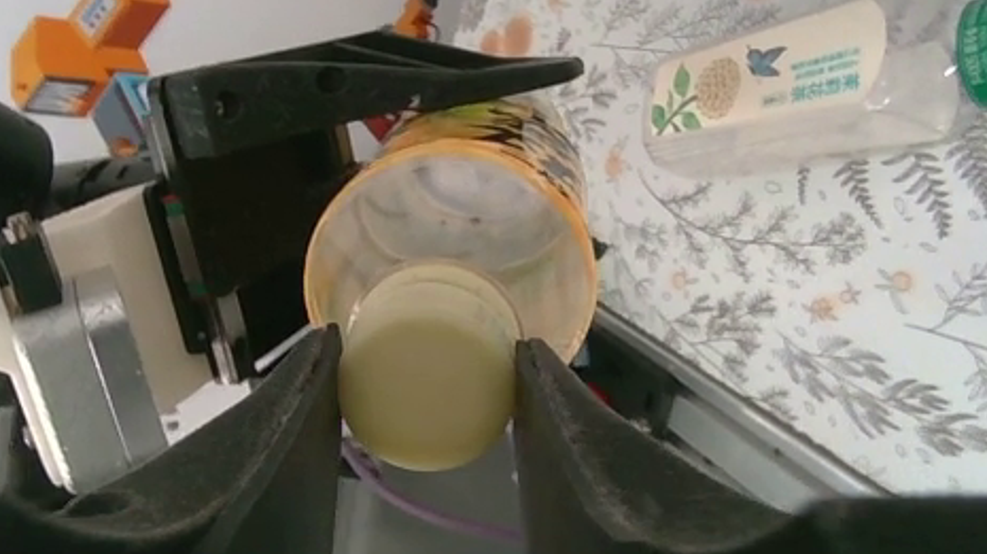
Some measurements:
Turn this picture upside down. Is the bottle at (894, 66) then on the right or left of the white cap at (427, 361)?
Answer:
left
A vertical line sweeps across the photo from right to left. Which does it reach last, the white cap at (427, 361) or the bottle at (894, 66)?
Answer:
the white cap
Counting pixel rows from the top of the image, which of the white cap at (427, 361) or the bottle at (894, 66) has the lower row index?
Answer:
the bottle
